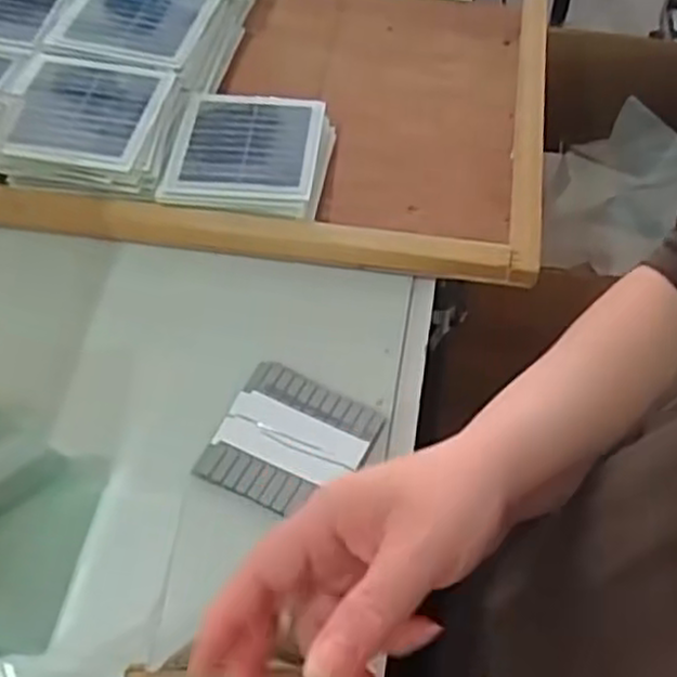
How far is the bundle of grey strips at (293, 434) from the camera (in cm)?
45.1
